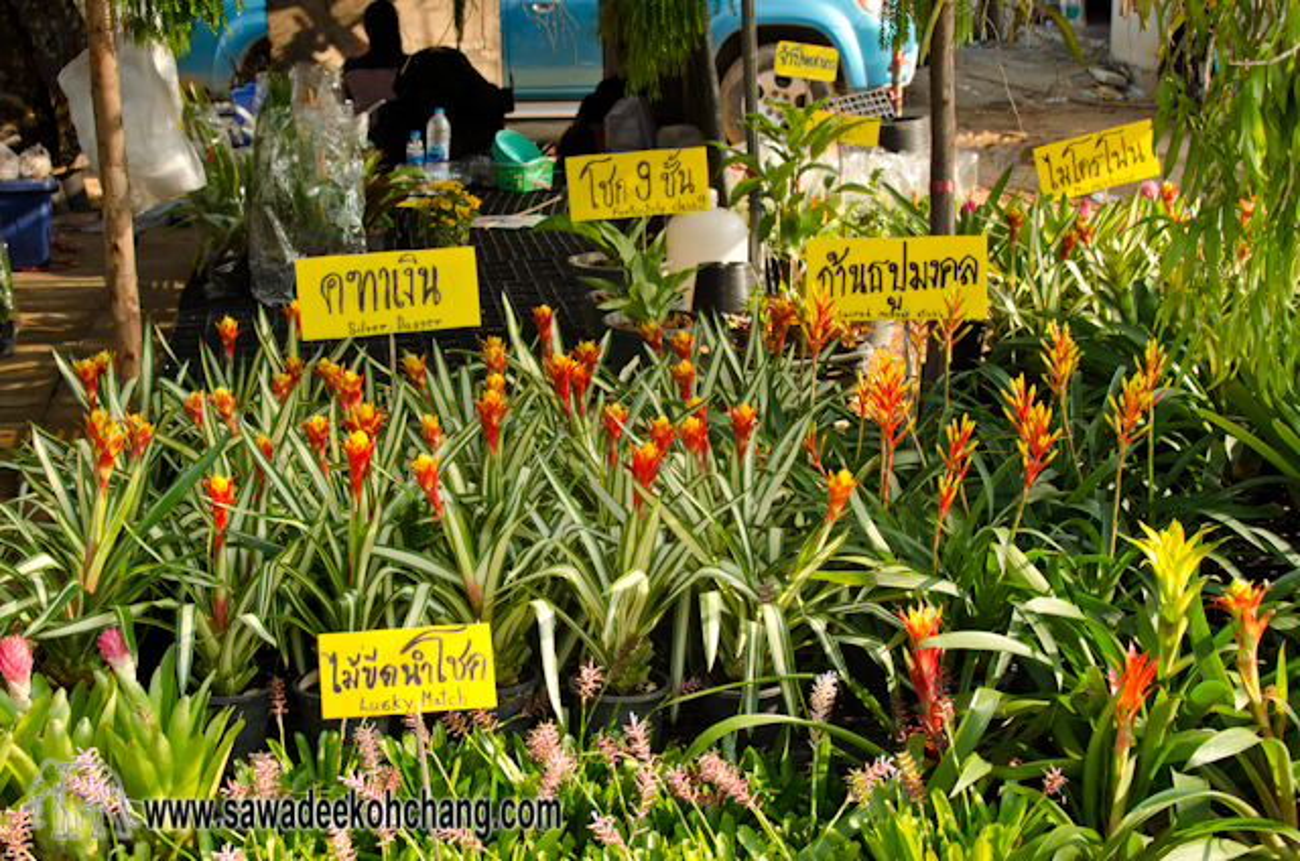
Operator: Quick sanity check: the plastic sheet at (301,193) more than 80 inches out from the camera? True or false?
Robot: true
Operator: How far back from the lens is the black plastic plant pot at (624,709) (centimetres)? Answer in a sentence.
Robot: The distance from the camera to the black plastic plant pot at (624,709) is 235.5 centimetres.
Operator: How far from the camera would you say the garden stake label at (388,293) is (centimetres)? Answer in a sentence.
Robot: Looking through the camera, the garden stake label at (388,293) is about 274.6 centimetres away.
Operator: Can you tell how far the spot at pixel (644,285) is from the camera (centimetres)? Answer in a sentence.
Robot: Seen from the camera, the spot at pixel (644,285) lies at a depth of 340.0 centimetres.
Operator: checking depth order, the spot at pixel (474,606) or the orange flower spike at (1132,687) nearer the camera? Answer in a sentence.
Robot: Depth-wise, of the spot at pixel (474,606) and the orange flower spike at (1132,687), the nearer is the orange flower spike at (1132,687).
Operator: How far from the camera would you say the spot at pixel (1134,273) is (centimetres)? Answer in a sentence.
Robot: The camera sees the spot at pixel (1134,273) at a depth of 342.5 centimetres.
